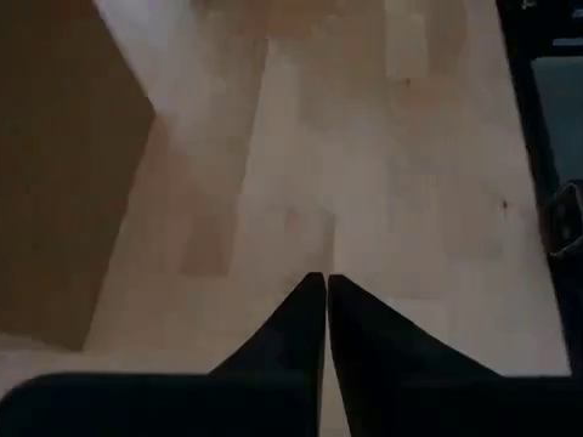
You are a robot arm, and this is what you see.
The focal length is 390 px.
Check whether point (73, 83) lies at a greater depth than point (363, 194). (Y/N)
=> N
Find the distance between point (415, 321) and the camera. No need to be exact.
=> Approximately 29 cm
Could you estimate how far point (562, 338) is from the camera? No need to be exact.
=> Approximately 27 cm
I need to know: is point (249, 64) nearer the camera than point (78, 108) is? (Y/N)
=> N
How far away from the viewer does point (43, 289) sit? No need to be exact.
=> Approximately 26 cm
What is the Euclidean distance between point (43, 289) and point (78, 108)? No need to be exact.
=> Approximately 13 cm
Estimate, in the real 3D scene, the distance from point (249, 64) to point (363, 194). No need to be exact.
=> Approximately 21 cm
